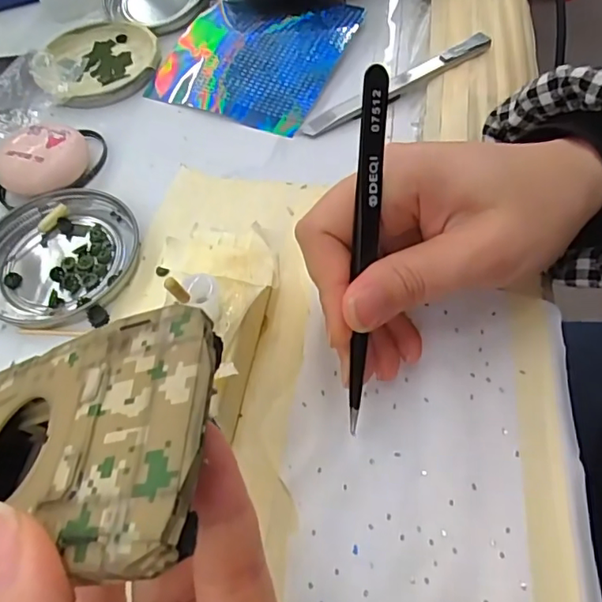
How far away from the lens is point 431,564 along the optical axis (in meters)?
0.193

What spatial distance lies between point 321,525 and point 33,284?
0.752 feet

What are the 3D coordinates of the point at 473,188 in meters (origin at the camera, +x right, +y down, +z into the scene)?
(0.061, -0.040, 0.192)

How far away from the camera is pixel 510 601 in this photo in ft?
0.611

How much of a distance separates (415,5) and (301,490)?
329mm

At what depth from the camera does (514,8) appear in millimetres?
362

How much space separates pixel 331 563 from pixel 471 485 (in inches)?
2.25

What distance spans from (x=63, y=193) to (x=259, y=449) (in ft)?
0.560

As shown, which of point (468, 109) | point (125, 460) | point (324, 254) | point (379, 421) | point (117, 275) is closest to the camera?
point (125, 460)

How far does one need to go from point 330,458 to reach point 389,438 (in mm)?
24

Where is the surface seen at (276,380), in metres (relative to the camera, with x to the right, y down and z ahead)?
(-0.010, 0.033, 0.229)

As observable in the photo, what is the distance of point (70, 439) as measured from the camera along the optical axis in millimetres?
108

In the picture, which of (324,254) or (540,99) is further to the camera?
(540,99)

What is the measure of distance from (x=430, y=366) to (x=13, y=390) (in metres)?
0.156

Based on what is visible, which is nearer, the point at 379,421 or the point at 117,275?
the point at 379,421

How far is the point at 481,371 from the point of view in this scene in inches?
8.92

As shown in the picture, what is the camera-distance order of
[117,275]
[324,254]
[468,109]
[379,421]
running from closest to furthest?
[324,254] < [379,421] < [117,275] < [468,109]

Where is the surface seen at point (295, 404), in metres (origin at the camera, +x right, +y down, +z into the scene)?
(-0.002, 0.041, 0.224)

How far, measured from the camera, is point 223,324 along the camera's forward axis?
0.208 m

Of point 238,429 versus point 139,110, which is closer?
point 238,429

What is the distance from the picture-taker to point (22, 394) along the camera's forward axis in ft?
0.426

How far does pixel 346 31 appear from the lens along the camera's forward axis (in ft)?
1.116

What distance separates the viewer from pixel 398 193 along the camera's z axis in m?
0.194
